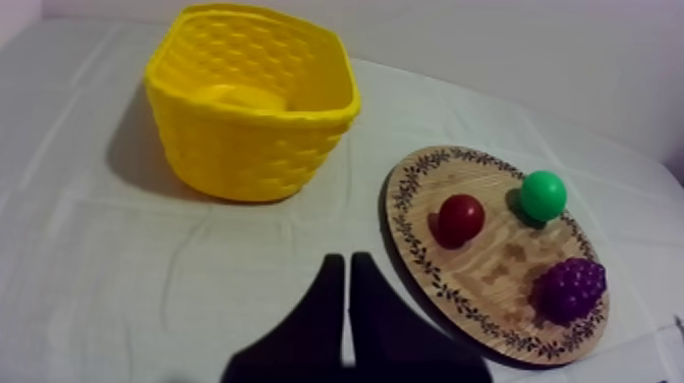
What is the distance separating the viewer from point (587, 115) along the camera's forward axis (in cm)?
84.1

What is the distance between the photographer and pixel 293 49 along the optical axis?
47.3cm

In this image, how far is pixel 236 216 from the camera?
0.361 metres

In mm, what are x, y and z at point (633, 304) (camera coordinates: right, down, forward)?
(408, 153, 422)

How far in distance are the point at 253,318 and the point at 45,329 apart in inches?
6.61

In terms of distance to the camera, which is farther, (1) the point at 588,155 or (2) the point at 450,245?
(1) the point at 588,155

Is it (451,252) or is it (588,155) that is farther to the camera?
(588,155)

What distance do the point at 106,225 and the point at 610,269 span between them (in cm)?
62.7

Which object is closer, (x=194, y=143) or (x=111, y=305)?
(x=111, y=305)

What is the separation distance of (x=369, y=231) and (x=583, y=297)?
24.1 centimetres

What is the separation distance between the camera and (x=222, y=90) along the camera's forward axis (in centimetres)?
48.1

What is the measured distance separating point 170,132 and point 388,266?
234mm

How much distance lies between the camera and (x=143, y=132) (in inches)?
15.73

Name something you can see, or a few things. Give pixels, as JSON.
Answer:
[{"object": "banana", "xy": [240, 98]}]

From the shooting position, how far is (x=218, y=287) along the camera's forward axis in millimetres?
300

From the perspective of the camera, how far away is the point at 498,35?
2.239ft

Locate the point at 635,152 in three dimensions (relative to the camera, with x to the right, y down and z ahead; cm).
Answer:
(90.2, -12.9, 95.4)

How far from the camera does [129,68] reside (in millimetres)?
477
